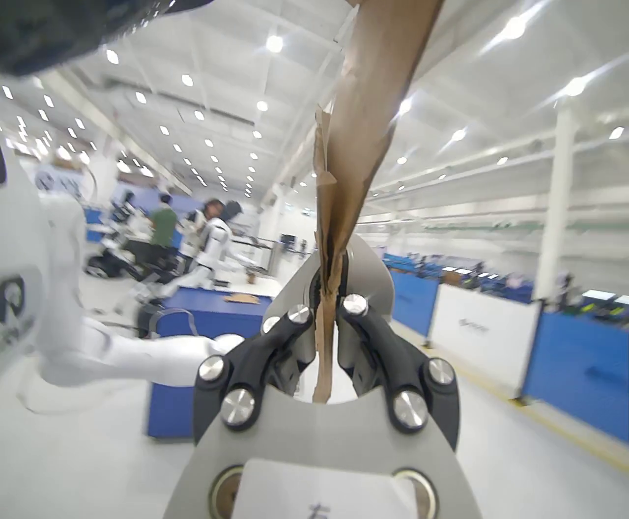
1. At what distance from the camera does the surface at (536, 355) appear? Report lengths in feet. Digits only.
8.4
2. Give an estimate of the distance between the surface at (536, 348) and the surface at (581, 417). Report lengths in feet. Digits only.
2.4
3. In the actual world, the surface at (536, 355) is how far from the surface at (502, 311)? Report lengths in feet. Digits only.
1.9
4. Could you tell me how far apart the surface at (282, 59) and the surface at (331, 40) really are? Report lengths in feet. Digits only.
2.8
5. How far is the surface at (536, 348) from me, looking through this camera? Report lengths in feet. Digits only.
8.4
